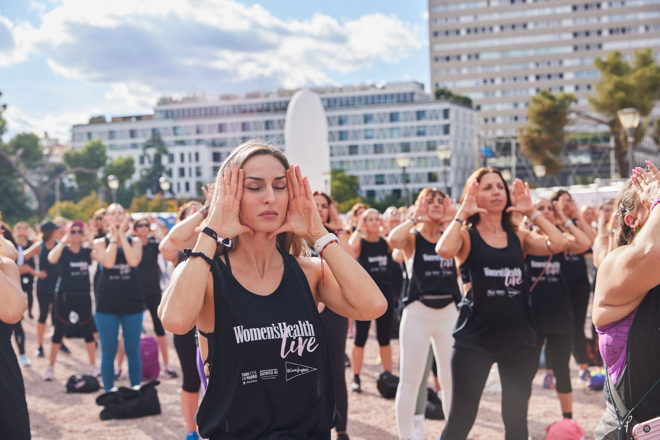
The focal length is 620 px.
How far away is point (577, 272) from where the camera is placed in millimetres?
7816

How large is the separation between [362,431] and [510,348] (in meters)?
2.45

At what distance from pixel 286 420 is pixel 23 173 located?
8093 cm

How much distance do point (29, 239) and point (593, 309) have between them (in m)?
15.8

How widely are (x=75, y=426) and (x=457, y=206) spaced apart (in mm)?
4774

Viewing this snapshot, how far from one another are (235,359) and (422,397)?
3.69 metres

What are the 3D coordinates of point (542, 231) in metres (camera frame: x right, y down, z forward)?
(1.87, 0.10, 5.43)

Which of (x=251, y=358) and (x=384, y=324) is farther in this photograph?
(x=384, y=324)

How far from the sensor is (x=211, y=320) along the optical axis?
256 cm

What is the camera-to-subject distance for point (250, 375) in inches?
96.4

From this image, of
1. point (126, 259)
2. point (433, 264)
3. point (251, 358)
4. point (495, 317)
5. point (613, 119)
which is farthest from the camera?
point (613, 119)

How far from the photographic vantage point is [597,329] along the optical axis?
3.02 m

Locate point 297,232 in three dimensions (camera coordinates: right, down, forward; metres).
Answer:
(-0.14, 0.05, 2.70)

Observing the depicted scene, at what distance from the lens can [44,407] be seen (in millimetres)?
7402

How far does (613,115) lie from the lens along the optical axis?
4488cm

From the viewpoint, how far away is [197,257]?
2.50m

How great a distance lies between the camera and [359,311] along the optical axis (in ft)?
8.92

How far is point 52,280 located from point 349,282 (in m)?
9.39

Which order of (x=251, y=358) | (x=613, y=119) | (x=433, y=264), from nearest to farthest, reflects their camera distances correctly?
(x=251, y=358), (x=433, y=264), (x=613, y=119)

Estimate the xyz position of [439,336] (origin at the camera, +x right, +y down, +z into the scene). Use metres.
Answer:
(1.00, 1.07, 5.65)

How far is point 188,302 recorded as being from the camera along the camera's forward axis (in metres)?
2.45

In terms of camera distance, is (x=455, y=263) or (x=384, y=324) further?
(x=384, y=324)
